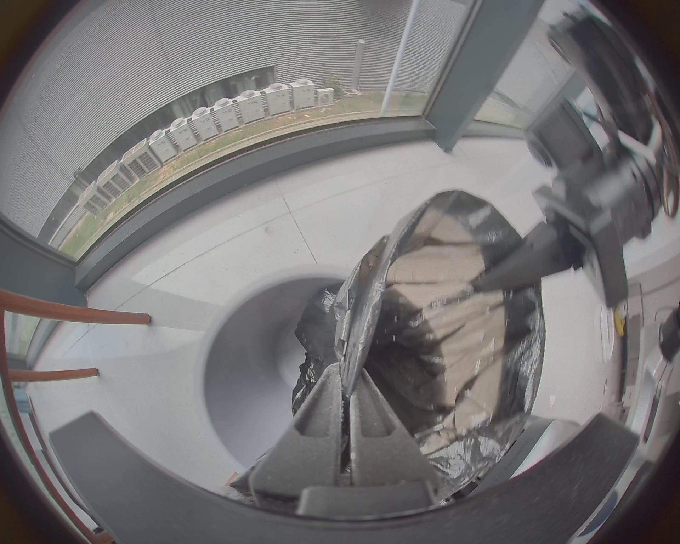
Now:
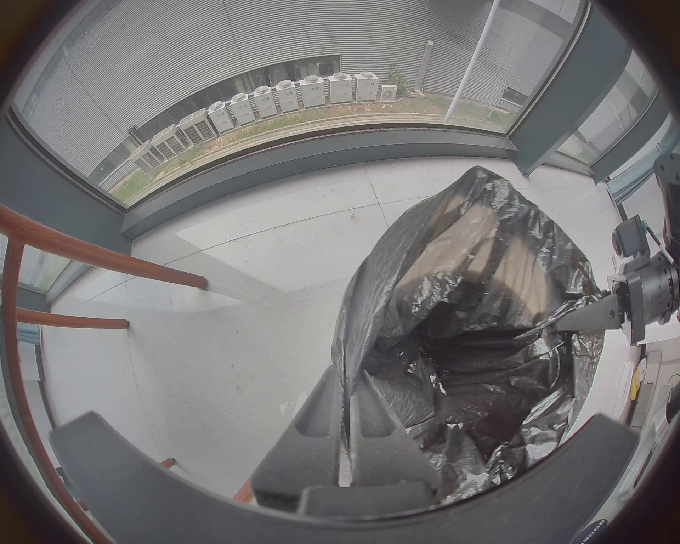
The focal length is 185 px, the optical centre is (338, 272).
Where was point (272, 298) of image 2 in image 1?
[208, 321]
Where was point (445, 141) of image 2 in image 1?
[357, 137]
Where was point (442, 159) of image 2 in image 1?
[359, 155]
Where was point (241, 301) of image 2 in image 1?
[183, 329]
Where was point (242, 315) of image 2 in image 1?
[186, 342]
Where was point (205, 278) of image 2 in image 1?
[150, 315]
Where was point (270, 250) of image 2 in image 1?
[200, 277]
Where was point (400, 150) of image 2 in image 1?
[310, 156]
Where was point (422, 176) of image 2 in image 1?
[337, 176]
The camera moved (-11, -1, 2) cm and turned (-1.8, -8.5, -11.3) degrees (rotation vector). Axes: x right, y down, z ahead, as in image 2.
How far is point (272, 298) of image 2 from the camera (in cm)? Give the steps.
In image 1: (208, 321)
Lens distortion: too large to triangulate
Depth ≈ 37.2 cm
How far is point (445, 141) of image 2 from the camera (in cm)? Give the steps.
In image 1: (357, 137)
Lens distortion: too large to triangulate
Depth ≈ 42.0 cm
